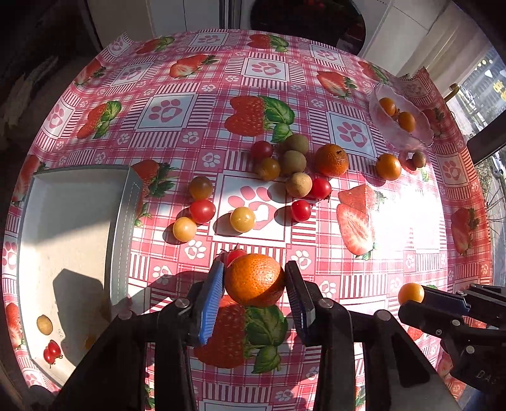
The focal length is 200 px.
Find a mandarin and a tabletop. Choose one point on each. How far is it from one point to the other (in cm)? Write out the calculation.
Mandarin: at (254, 279), depth ≈ 10.8 cm
Tabletop: at (316, 63), depth ≈ 28.3 cm
Difference across the image ≈ 35.7 cm
Depth difference = 28.3 − 10.8 = 17.5 cm
Straight-line distance = √(difference across the image² + depth difference²) = √(35.7² + 17.5²) = 39.8 cm
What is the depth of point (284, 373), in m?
0.147
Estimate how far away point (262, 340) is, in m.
0.157
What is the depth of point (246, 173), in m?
0.201
